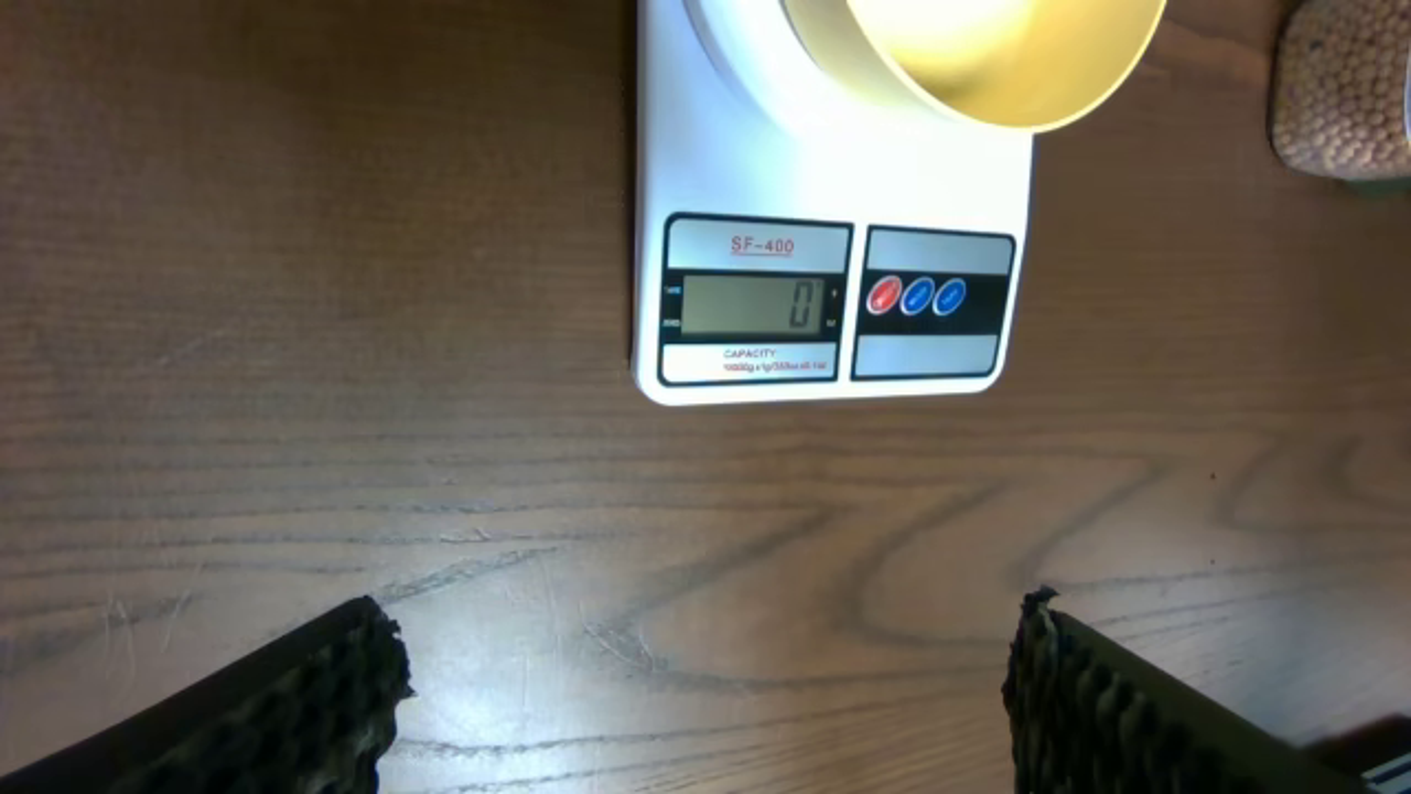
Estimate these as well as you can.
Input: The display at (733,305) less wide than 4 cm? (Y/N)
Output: Y
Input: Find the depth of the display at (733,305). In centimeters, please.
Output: around 23.5 cm
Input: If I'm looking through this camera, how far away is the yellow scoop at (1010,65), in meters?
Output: around 0.228 m
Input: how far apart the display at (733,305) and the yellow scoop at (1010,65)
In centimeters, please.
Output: around 11.7 cm
